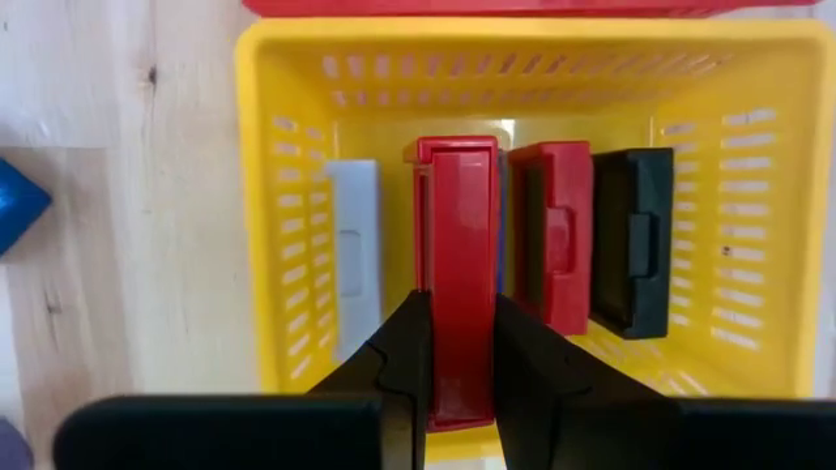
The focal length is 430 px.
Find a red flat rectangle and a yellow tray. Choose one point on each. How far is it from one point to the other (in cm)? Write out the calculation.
Red flat rectangle: at (457, 235), depth ≈ 8.6 cm
Yellow tray: at (281, 196), depth ≈ 11.3 cm
Gap across the image ≈ 4.6 cm
Depth gap = 11.3 - 8.6 = 2.7 cm
Total distance = √(gap across the image² + depth gap²) = √(4.6² + 2.7²) = 5.3 cm
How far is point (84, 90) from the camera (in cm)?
14.9
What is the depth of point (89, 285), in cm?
15.7
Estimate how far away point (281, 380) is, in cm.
11.3
